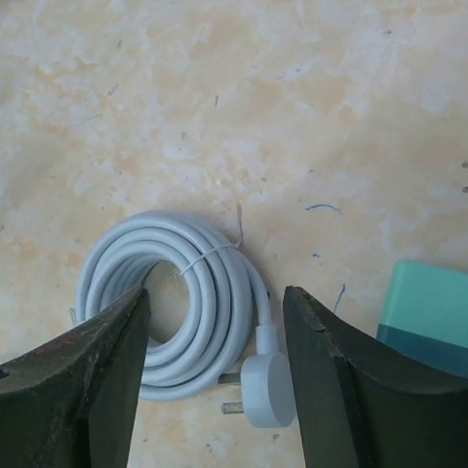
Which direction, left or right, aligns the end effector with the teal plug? right
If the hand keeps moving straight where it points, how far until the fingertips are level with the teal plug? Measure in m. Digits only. 0.013
